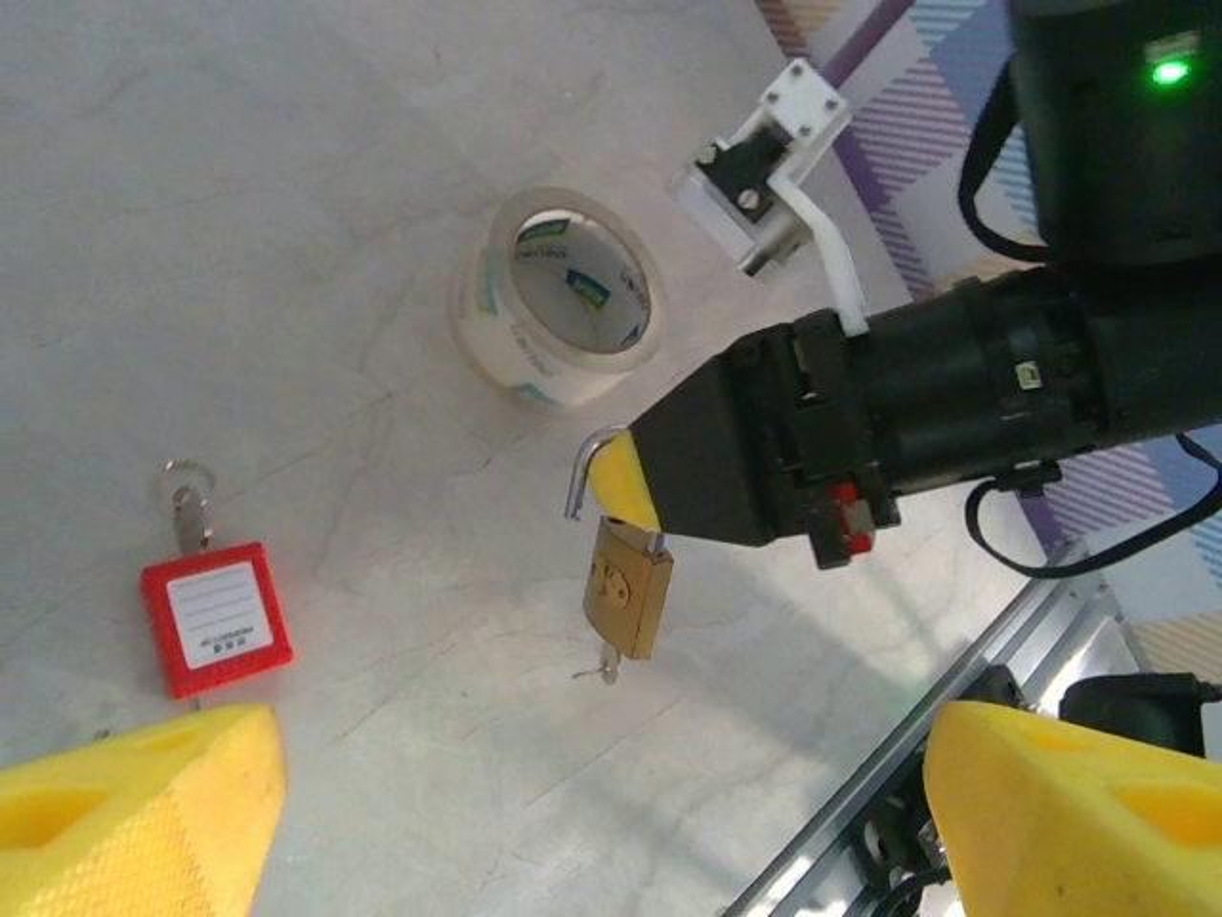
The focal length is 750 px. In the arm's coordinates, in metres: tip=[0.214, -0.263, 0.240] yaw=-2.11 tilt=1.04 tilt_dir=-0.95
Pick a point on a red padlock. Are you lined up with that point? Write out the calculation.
Red padlock: pixel (214, 618)
Going straight down, the gripper lands at: (247, 798)
Gap right in the image ≈ -0.025 m
Gap up in the image ≈ 0.055 m
Image right, in the arm's axes = (cos(yaw), sin(yaw)) = (cos(-2.11), sin(-2.11)) = (-0.513, -0.858)
Image up, in the arm's axes = (-sin(yaw), cos(yaw)) = (0.858, -0.513)
Move = gap right * image right + gap up * image up = -0.025 * (-0.513, -0.858) + 0.055 * (0.858, -0.513) = (0.060, -0.007) m
Target = tip + move = (0.214, -0.263) + (0.060, -0.007) = (0.274, -0.270) m
Distance to move = sqrt(0.060^2 + (-0.007)^2) = 0.060 m
Lined up (within 0.02 m)? 0.060 >= 0.02, so no
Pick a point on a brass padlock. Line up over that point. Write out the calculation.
Brass padlock: pixel (631, 589)
Going straight down, the gripper lands at: (247, 798)
Gap right in the image ≈ 0.101 m
Gap up in the image ≈ 0.069 m
Image right, in the arm's axes = (cos(yaw), sin(yaw)) = (cos(-2.11), sin(-2.11)) = (-0.513, -0.858)
Image up, in the arm's axes = (-sin(yaw), cos(yaw)) = (0.858, -0.513)
Move = gap right * image right + gap up * image up = 0.101 * (-0.513, -0.858) + 0.069 * (0.858, -0.513) = (0.007, -0.122) m
Target = tip + move = (0.214, -0.263) + (0.007, -0.122) = (0.221, -0.385) m
Distance to move = sqrt(0.007^2 + (-0.122)^2) = 0.122 m
Lined up before the move (within 0.02 m)? 0.122 >= 0.02, so no
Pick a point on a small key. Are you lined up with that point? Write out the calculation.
Small key: pixel (608, 667)
Going straight down, the gripper lands at: (247, 798)
Gap right in the image ≈ 0.146 m
Gap up in the image ≈ 0.058 m
Image right, in the arm's axes = (cos(yaw), sin(yaw)) = (cos(-2.11), sin(-2.11)) = (-0.513, -0.858)
Image up, in the arm's axes = (-sin(yaw), cos(yaw)) = (0.858, -0.513)
Move = gap right * image right + gap up * image up = 0.146 * (-0.513, -0.858) + 0.058 * (0.858, -0.513) = (-0.025, -0.155) m
Target = tip + move = (0.214, -0.263) + (-0.025, -0.155) = (0.189, -0.418) m
Distance to move = sqrt((-0.025)^2 + (-0.155)^2) = 0.157 m
Lined up (within 0.02 m)? 0.157 >= 0.02, so no
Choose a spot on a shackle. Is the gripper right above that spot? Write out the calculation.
Shackle: pixel (581, 472)
Going straight down, the gripper lands at: (247, 798)
Gap right in the image ≈ 0.082 m
Gap up in the image ≈ 0.112 m
Image right, in the arm's axes = (cos(yaw), sin(yaw)) = (cos(-2.11), sin(-2.11)) = (-0.513, -0.858)
Image up, in the arm's axes = (-sin(yaw), cos(yaw)) = (0.858, -0.513)
Move = gap right * image right + gap up * image up = 0.082 * (-0.513, -0.858) + 0.112 * (0.858, -0.513) = (0.054, -0.128) m
Target = tip + move = (0.214, -0.263) + (0.054, -0.128) = (0.268, -0.391) m
Distance to move = sqrt(0.054^2 + (-0.128)^2) = 0.139 m
Lined up (within 0.02 m)? 0.139 >= 0.02, so no
